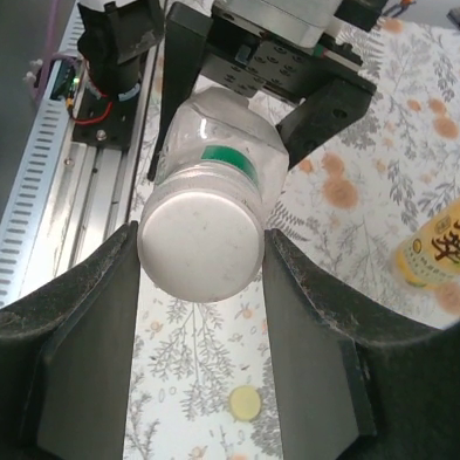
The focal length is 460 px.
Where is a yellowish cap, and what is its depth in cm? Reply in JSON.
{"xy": [244, 403], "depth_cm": 43.7}
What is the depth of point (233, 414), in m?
0.431
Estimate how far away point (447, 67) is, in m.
0.742
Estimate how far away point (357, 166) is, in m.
0.606
